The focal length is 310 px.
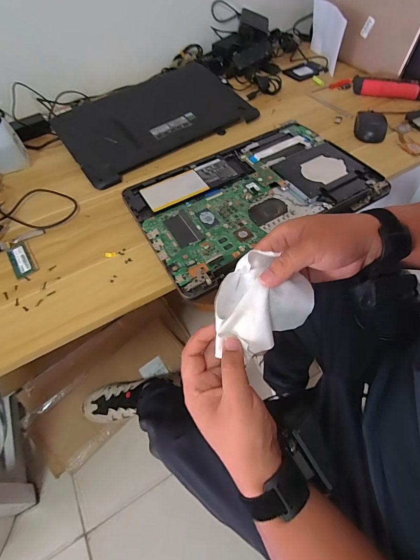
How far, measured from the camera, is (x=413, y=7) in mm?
564

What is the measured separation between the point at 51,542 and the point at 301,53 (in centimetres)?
138.8

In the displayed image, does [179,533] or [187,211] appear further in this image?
[179,533]

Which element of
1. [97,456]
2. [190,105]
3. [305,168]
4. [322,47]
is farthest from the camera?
[97,456]

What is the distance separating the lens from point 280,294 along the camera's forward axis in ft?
0.995

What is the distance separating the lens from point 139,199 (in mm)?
500

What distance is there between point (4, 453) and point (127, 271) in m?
0.810

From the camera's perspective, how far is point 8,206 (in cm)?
53.9

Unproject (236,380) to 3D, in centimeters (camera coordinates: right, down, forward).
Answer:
(2.5, 8.8, 28.7)

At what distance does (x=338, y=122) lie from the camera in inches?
23.32

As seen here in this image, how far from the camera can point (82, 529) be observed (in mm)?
879

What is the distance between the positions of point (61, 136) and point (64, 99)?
17.6cm

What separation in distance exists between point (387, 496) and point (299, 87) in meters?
0.766

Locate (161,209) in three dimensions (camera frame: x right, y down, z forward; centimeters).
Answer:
(-7.4, -11.2, 48.0)

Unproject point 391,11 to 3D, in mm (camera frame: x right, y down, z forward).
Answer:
(390, -578, 592)

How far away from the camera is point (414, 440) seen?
1.036 feet

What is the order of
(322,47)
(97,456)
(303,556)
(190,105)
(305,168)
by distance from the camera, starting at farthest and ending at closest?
(97,456), (322,47), (190,105), (305,168), (303,556)

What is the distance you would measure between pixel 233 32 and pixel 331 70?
0.266 meters

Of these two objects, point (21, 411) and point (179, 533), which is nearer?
point (179, 533)

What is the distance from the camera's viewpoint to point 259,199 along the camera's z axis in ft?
1.585

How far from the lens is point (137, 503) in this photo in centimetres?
88.0

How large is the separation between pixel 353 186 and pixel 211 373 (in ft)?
1.203

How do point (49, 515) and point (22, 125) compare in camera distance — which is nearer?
point (22, 125)
